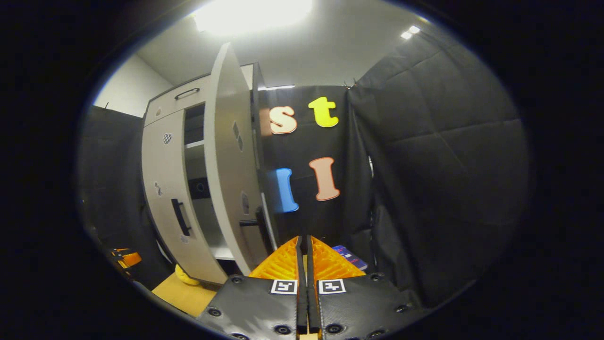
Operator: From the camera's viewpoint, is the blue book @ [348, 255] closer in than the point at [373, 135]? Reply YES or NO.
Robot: YES.
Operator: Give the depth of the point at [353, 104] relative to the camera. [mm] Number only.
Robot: 1019
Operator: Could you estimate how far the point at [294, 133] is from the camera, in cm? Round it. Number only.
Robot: 97
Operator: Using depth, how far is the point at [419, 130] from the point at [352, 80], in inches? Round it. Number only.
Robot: 39
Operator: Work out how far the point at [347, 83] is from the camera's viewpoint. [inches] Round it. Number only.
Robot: 43
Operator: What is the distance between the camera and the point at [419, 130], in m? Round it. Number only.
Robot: 0.47
